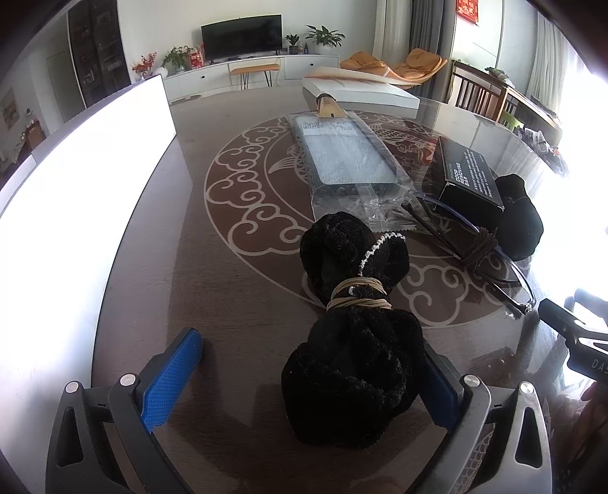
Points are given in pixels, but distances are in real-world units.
How far is point (420, 137) from point (274, 354)?

32.3 cm

Need to know if the white flat box is further from the camera than point (273, 201). True or false?

true

Can you measure point (450, 132) to point (178, 197)?

41.6 cm

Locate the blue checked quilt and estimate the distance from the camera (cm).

I don't see a blue checked quilt.

